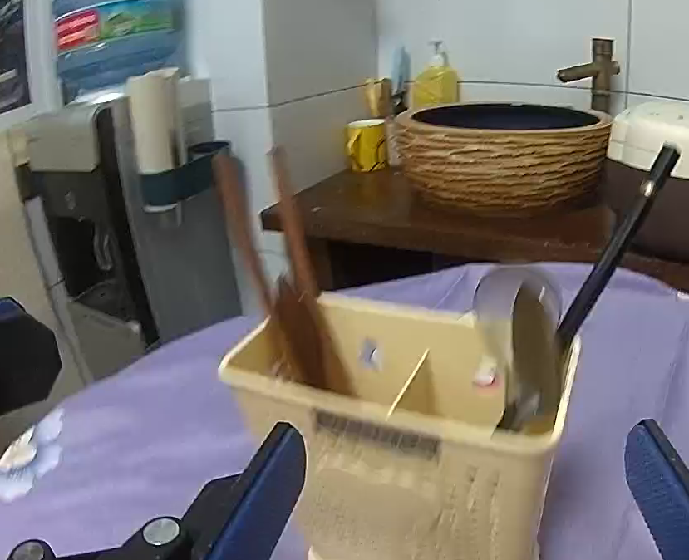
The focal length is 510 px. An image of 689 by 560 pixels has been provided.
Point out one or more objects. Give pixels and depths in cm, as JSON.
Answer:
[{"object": "cream utensil caddy", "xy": [415, 488], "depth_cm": 18.9}, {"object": "purple floral tablecloth", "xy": [672, 356], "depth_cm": 38.1}, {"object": "spoon", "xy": [523, 331], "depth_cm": 18.0}]

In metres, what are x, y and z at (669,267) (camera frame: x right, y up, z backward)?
(0.419, 0.018, -0.569)

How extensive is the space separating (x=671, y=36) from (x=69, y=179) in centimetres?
121.6

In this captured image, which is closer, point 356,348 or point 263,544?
point 263,544

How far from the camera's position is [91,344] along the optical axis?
42.90 inches

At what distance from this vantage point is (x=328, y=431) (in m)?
0.196

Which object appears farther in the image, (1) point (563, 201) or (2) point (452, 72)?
(2) point (452, 72)

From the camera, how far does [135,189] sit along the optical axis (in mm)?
862

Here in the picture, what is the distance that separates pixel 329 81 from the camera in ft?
3.408

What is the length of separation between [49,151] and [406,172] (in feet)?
2.307

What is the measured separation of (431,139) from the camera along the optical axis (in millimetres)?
740

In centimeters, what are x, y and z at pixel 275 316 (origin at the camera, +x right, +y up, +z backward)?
(-3.3, -1.7, -24.4)

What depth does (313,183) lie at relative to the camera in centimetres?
106.3

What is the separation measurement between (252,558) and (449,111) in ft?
3.241

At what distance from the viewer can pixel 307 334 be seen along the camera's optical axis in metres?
0.251

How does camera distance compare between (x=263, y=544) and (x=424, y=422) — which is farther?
(x=424, y=422)

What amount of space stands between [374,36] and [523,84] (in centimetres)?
38.1

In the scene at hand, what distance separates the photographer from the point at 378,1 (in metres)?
1.110
